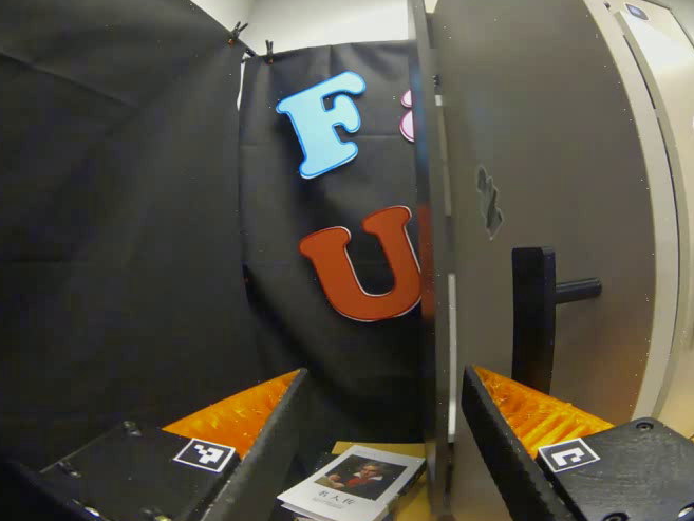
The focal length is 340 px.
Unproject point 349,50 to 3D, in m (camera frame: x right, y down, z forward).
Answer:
(-0.019, -0.713, 0.853)

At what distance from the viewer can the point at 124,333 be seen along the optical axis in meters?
0.538

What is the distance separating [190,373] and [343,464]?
396 millimetres

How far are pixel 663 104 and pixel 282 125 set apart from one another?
925 mm

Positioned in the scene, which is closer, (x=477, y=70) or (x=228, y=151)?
(x=477, y=70)

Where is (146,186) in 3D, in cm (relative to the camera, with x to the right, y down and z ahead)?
(-42.0, -15.4, 60.0)

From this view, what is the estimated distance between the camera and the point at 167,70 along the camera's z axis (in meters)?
0.582

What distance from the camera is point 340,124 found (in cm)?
87.5

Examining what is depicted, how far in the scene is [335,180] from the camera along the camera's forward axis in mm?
895

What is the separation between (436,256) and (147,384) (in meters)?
0.632

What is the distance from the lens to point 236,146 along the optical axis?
87.8 centimetres

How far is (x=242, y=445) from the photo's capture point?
82 mm

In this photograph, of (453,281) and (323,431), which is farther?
(323,431)

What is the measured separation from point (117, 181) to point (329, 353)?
2.399 feet

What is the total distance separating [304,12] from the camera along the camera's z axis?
124.6cm

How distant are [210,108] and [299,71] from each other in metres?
0.324

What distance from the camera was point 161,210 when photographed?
643 millimetres

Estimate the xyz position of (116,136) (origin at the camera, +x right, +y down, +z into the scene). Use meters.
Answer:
(-0.461, -0.246, 0.508)

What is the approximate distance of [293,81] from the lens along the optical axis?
0.896 metres

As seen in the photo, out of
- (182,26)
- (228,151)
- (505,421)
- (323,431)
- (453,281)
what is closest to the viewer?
(505,421)

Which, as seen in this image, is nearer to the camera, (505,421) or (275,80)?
(505,421)

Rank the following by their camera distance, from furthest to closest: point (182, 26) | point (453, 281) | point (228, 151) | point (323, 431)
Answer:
point (323, 431) → point (228, 151) → point (182, 26) → point (453, 281)

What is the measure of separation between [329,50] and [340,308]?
2.876 feet
